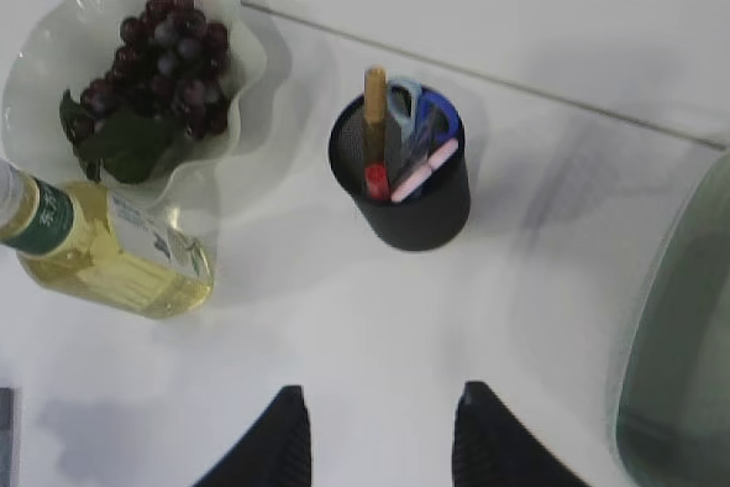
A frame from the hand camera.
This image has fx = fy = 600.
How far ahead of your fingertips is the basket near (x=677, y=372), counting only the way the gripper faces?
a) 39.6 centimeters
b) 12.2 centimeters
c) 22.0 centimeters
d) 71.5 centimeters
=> c) 22.0 centimeters
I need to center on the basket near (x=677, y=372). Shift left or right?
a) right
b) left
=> a) right
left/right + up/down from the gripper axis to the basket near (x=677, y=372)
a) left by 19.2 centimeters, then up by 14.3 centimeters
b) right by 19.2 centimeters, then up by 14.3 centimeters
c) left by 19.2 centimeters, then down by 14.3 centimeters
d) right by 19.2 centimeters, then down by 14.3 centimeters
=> d) right by 19.2 centimeters, then down by 14.3 centimeters
